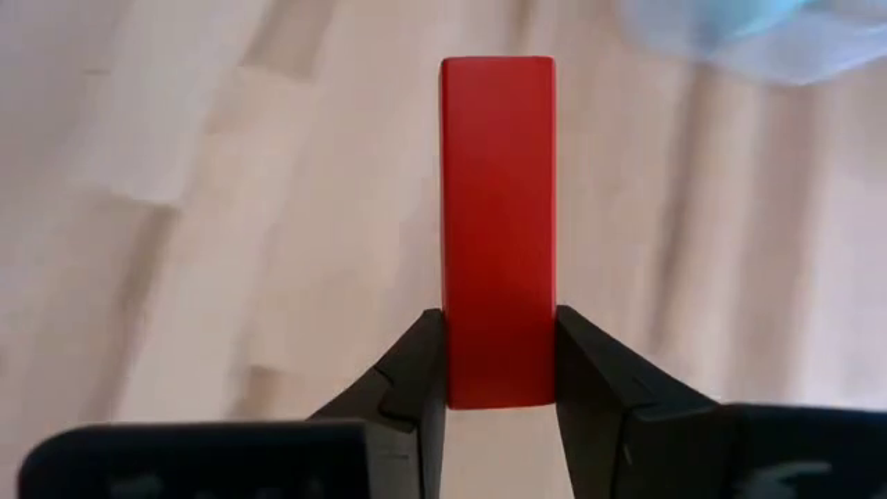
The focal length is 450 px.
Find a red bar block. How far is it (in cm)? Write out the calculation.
Pixel: (496, 89)
Edge pixels: (498, 57), (498, 406)
Span in pixels = 406 - 57 = 349 px
True span ≈ 7.3 cm
Depth = focal length × true span / span in pixels = 450 × 7.3 / 349 = 9.4 cm
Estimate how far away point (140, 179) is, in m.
0.19
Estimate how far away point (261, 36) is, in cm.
20.2
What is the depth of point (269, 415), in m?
0.19
